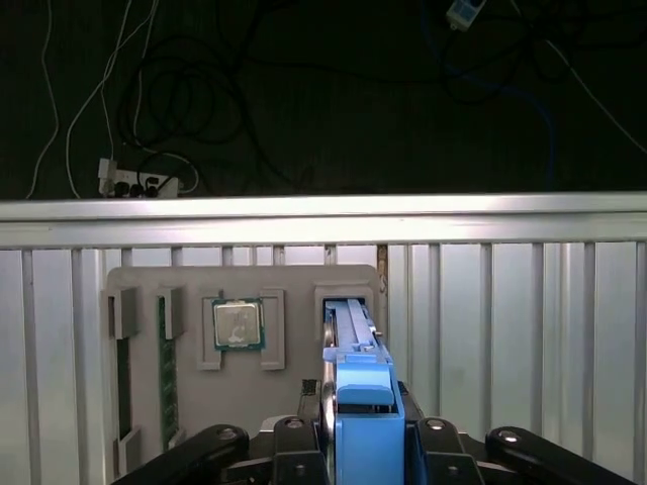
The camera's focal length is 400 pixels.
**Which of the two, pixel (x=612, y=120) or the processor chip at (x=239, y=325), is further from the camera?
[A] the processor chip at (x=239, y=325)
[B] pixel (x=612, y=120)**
[B] pixel (x=612, y=120)

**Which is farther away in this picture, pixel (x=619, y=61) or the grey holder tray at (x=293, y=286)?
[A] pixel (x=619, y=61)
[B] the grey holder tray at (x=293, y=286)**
[A] pixel (x=619, y=61)

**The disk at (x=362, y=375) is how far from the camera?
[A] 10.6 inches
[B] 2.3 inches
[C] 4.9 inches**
[C] 4.9 inches

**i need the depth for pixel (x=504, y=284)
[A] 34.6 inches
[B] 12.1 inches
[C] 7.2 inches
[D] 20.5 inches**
[B] 12.1 inches

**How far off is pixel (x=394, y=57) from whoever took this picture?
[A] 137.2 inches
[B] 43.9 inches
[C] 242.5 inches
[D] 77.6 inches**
[B] 43.9 inches

